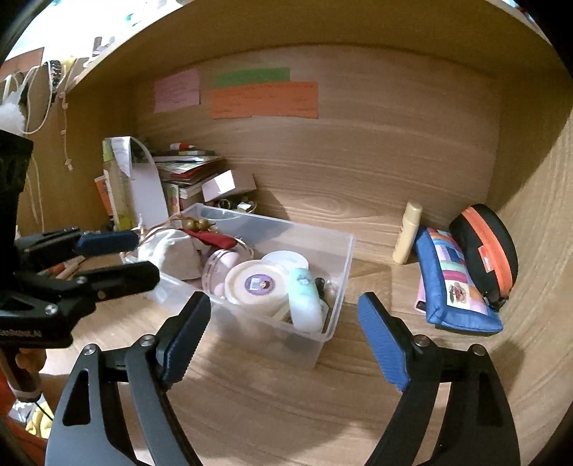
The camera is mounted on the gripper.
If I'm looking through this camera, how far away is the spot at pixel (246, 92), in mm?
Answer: Roughly 330 mm.
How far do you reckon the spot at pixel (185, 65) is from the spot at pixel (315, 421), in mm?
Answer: Roughly 599 mm.
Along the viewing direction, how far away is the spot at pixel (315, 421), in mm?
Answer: Roughly 145 mm.
